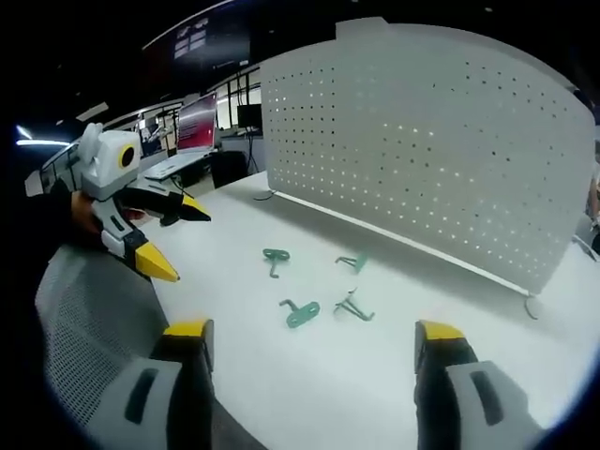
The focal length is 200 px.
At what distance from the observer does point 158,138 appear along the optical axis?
313.5 cm

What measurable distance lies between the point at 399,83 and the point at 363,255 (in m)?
0.29

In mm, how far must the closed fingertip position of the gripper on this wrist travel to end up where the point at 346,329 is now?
111

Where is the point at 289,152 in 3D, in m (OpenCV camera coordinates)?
(-0.050, -0.182, 0.439)

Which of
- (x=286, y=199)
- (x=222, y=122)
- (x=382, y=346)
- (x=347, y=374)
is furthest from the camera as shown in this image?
(x=222, y=122)

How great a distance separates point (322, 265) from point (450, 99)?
0.33 metres

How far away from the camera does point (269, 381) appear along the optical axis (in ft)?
0.52

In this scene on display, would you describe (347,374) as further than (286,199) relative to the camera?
No

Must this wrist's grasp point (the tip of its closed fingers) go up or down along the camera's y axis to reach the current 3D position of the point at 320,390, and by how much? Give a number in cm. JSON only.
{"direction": "down", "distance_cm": 10.6}

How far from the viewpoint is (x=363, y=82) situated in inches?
10.02

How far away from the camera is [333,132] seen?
0.35m

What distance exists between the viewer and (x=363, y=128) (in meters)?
0.30

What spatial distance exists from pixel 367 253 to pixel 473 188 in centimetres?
21.1

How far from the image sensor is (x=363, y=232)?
380 millimetres

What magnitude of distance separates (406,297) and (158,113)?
21.136ft

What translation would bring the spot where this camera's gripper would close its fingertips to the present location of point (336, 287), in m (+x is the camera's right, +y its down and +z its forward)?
(0.025, 0.025, 0.142)

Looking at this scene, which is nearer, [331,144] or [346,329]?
[346,329]

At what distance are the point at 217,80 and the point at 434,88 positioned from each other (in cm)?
604.9

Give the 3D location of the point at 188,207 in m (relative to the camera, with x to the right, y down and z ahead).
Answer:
(-0.158, -0.029, 0.223)

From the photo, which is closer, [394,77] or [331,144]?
[394,77]

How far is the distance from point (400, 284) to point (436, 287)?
6.1 cm

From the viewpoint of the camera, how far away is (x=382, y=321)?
8.56 inches

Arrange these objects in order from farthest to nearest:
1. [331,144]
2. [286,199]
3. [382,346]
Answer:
[286,199], [331,144], [382,346]

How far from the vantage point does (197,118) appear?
644 millimetres

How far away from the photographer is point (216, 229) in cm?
40.5

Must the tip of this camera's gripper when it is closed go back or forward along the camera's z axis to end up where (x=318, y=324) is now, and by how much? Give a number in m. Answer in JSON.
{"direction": "forward", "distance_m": 0.092}

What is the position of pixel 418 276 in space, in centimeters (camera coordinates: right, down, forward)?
(17.0, 7.3, 27.4)
